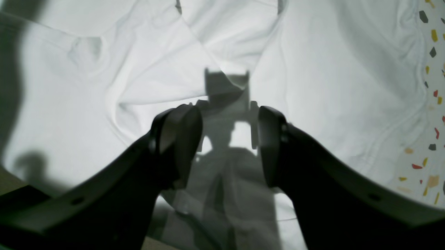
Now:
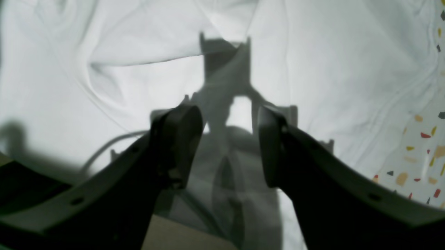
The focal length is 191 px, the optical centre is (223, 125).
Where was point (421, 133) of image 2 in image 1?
[413, 165]
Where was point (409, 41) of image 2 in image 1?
[395, 82]
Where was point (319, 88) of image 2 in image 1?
[316, 123]
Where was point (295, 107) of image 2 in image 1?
hidden
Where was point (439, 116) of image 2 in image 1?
[430, 148]
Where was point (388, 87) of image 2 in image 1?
[379, 122]
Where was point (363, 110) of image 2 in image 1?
[358, 143]
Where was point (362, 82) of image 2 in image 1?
[355, 117]
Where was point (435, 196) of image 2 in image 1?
hidden
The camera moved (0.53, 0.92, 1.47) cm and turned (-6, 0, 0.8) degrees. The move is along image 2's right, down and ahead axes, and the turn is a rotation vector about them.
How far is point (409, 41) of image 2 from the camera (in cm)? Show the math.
In image 1: (395, 82)
Lens distortion: small
With the camera's turn undone = (395, 82) rotated by (6, 0, -0.8) degrees = (399, 58)
Parallax in y = 58 - 41 = 17 px
Pixels from centre = 58 - 125 = -67 px
Depth = (focal length × move down - pixels from centre × move ahead) / parallax = (191 × 0.92 - (-67) × 1.47) / 17 = (175.72 - (-98.49)) / 17 = 274.21 / 17 = 16.1 cm
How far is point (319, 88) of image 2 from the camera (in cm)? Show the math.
In image 1: (316, 123)
Lens distortion: small
With the camera's turn undone = (316, 123) rotated by (6, 0, -0.8) degrees = (316, 102)
Parallax in y = 102 - 88 = 14 px
Pixels from centre = 102 - 125 = -23 px
Depth = (focal length × move down - pixels from centre × move ahead) / parallax = (191 × 0.92 - (-23) × 1.47) / 14 = (175.72 - (-33.81)) / 14 = 209.53 / 14 = 15.0 cm
